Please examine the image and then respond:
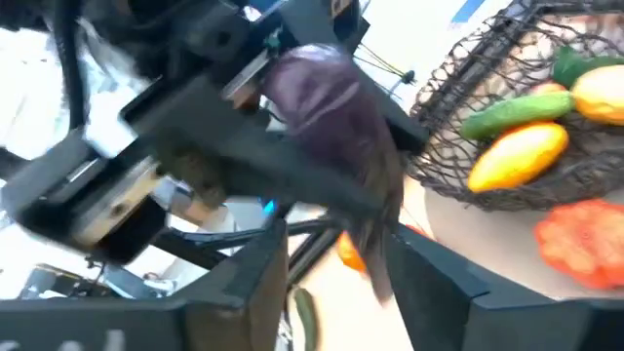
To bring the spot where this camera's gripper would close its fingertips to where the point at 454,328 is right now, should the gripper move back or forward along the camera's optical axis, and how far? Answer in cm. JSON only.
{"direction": "back", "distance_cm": 4.4}

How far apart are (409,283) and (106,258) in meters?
0.114

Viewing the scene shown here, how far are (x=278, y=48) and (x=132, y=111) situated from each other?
0.069 meters

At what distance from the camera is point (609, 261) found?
0.258 meters

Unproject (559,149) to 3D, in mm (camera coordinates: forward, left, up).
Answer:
(351, -280, 32)

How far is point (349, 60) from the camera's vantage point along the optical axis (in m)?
0.117

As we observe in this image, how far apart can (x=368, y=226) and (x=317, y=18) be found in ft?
0.288

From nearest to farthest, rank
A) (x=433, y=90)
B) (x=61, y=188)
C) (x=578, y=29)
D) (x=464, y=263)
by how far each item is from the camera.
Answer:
(x=464, y=263)
(x=61, y=188)
(x=578, y=29)
(x=433, y=90)

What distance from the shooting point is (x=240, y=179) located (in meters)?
0.131

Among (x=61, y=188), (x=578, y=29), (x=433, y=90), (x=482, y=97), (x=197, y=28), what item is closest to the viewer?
(x=61, y=188)

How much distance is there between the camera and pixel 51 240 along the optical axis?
9.9 cm

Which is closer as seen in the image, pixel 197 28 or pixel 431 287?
pixel 431 287

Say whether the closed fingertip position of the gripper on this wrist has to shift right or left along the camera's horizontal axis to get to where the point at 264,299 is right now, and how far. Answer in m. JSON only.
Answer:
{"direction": "left", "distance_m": 0.021}

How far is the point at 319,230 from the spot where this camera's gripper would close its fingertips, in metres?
0.545

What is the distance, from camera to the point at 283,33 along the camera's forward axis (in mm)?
138

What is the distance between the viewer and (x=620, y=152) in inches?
9.70

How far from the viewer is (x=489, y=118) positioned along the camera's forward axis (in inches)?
16.30

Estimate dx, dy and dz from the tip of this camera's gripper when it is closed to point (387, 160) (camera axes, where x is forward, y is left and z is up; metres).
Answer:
(0.007, -0.018, 0.025)

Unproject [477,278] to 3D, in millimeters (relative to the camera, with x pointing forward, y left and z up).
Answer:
(65, -35, -21)

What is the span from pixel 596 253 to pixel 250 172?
0.309 m

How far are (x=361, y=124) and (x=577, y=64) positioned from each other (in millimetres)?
430

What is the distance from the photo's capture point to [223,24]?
12.8 cm

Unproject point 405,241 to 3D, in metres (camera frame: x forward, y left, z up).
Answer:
(0.088, -0.027, -0.018)

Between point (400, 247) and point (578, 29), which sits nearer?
point (400, 247)

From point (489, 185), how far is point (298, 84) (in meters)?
0.349

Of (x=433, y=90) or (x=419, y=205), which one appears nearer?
(x=419, y=205)

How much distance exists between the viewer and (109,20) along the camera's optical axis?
0.129 m
